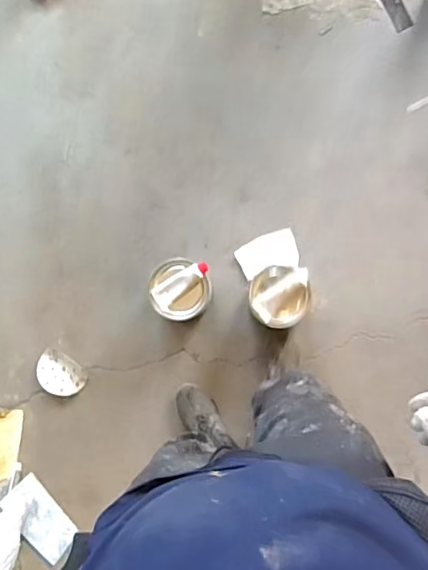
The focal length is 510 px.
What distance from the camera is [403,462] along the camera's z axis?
1347 millimetres

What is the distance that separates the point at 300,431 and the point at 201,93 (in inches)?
43.47

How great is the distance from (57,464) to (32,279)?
531 mm

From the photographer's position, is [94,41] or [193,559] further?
[94,41]

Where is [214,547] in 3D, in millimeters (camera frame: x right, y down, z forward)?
(0, 159, 311)

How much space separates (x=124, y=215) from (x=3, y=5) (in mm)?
825

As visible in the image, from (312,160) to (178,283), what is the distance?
54.4 centimetres

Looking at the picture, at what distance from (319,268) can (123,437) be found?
2.347 ft

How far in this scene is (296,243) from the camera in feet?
4.679

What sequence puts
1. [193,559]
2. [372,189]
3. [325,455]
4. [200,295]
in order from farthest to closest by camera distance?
1. [372,189]
2. [200,295]
3. [325,455]
4. [193,559]

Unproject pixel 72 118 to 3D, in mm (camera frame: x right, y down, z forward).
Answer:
(-429, -505, 1519)

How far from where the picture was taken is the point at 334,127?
147.1cm

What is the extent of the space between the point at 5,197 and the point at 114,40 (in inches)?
23.01

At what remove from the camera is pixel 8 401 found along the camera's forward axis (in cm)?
143.0

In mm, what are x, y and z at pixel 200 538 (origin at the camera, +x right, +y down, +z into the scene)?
(-9, 160, 323)

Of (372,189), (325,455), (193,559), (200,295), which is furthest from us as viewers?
(372,189)

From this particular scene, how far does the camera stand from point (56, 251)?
1.476 metres

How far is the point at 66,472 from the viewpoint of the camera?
1.404m

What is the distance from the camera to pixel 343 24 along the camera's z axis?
1.509 meters

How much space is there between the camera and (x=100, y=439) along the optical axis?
1423 mm

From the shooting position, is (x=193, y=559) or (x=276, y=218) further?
(x=276, y=218)

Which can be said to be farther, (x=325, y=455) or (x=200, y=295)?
(x=200, y=295)

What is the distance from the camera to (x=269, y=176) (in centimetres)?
148.0
